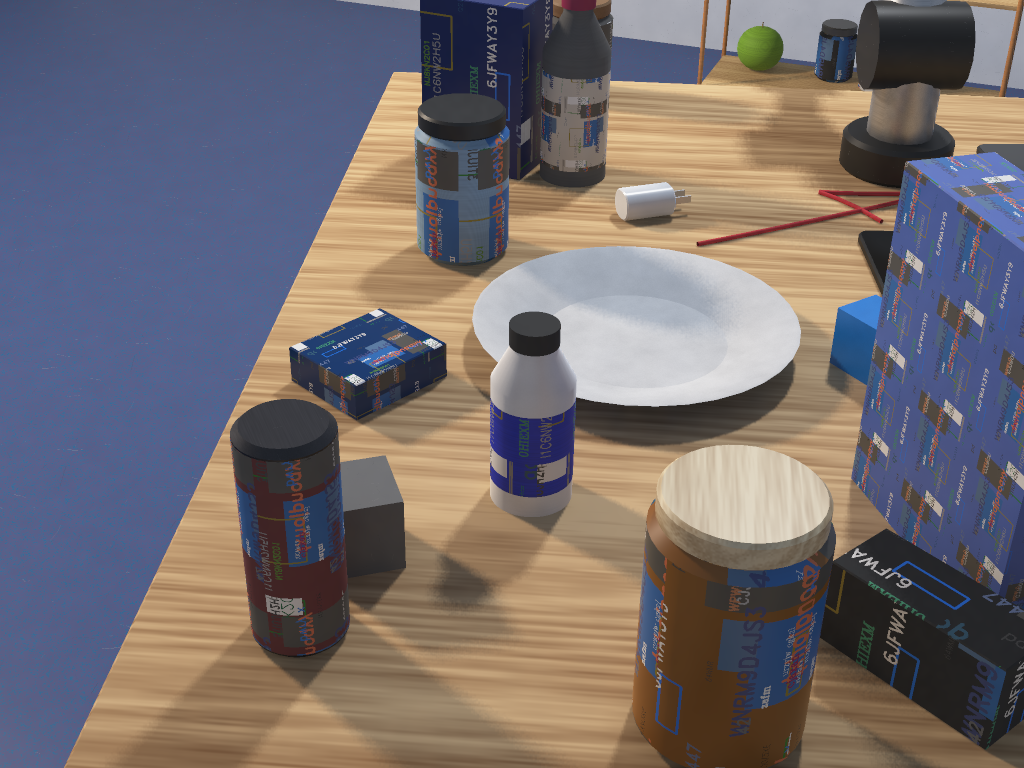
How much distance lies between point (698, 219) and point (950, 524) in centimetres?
49.6

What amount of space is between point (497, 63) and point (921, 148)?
392 millimetres

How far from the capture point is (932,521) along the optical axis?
2.619 ft

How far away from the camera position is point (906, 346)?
800mm

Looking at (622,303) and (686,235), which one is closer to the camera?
(622,303)

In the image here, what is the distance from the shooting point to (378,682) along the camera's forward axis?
2.388 ft

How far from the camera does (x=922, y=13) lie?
122.5cm

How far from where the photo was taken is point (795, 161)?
1.329 m

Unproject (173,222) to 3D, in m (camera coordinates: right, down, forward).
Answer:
(-0.717, -0.342, 2.963)

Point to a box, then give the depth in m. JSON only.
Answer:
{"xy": [368, 363], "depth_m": 0.947}

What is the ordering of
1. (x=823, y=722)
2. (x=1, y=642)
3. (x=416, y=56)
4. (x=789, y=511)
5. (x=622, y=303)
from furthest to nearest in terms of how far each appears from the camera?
1. (x=416, y=56)
2. (x=1, y=642)
3. (x=622, y=303)
4. (x=823, y=722)
5. (x=789, y=511)

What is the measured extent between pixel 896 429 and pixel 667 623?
254mm

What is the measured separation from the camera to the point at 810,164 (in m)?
1.324

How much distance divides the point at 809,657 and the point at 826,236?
0.609 metres

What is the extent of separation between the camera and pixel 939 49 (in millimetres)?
1221

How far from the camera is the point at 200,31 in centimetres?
406.0

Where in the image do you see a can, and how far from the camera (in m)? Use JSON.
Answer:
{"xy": [291, 525], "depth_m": 0.692}

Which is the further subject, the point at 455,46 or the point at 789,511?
the point at 455,46

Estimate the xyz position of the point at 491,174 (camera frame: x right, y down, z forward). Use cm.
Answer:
(-1.6, -16.4, 109.6)
